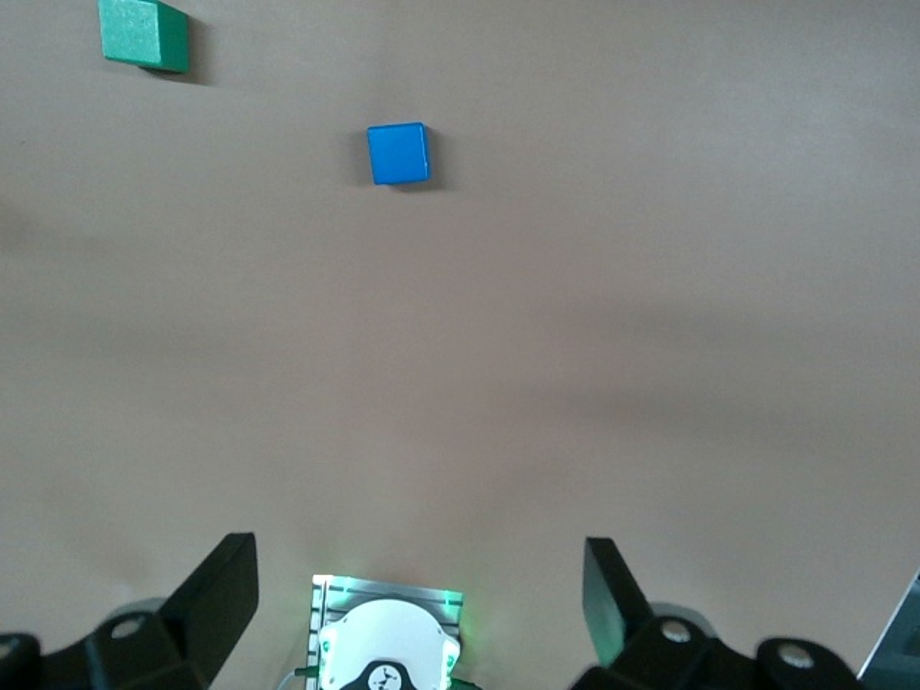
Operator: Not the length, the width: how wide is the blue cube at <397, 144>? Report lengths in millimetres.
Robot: 49 millimetres
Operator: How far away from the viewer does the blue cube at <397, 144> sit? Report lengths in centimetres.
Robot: 48.4 centimetres
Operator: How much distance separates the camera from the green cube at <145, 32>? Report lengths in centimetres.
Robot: 45.7 centimetres
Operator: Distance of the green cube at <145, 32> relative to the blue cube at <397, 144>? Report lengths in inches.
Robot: 8.8 inches
